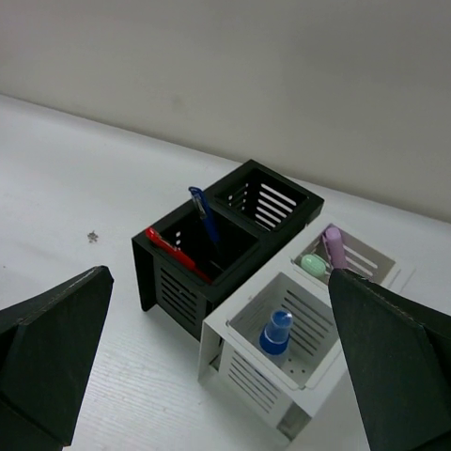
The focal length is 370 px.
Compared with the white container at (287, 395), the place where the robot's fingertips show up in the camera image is higher.
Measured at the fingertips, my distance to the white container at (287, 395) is 6.2 in.
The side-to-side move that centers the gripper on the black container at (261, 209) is 2.1 in right.
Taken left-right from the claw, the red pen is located 2.3 in left.
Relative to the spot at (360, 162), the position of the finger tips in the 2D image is lower.
